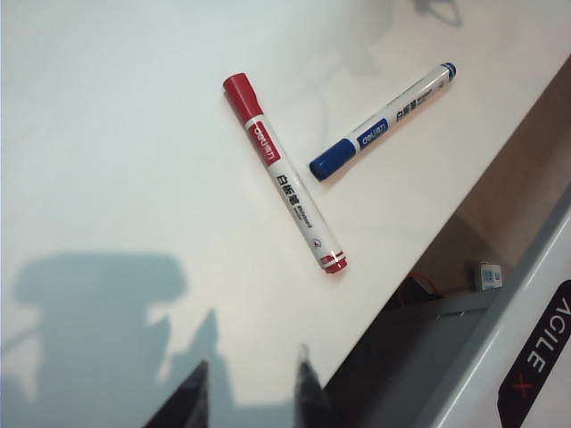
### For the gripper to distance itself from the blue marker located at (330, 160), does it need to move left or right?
Left.

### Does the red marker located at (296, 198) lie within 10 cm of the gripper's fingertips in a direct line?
No.

